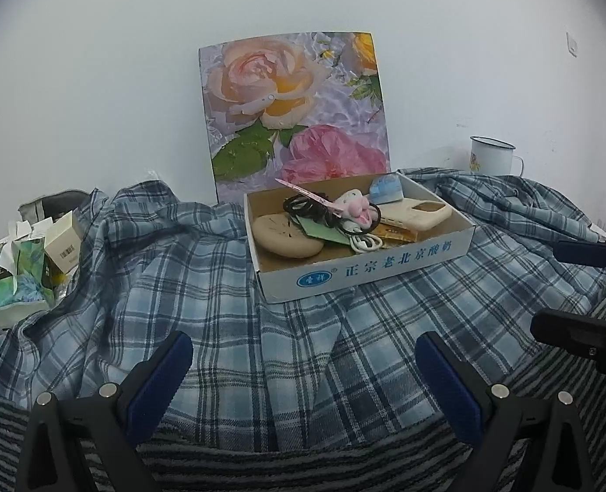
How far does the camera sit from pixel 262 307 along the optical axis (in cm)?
22.0

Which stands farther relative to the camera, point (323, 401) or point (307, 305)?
point (307, 305)

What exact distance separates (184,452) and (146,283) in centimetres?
19.0

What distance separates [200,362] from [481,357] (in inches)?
8.65

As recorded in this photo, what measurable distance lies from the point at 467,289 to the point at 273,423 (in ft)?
0.69

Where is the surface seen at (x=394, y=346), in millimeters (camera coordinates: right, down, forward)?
(70, 77, 188)

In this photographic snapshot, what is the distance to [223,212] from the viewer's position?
1.206ft

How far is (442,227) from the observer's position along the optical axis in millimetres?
306

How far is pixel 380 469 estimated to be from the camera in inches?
3.84

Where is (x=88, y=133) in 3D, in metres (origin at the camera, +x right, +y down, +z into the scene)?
(-0.403, -0.216, 0.353)

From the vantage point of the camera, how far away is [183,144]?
1.371 ft

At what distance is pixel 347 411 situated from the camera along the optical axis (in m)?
0.15

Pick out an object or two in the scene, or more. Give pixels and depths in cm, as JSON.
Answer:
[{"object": "box", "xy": [361, 266], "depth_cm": 23.4}, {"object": "plaid shirt", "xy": [260, 332], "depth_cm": 19.7}]

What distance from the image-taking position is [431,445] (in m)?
0.10

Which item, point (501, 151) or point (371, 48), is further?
point (501, 151)

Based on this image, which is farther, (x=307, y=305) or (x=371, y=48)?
(x=371, y=48)

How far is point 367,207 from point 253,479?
0.29m

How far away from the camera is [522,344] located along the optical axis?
0.16 m
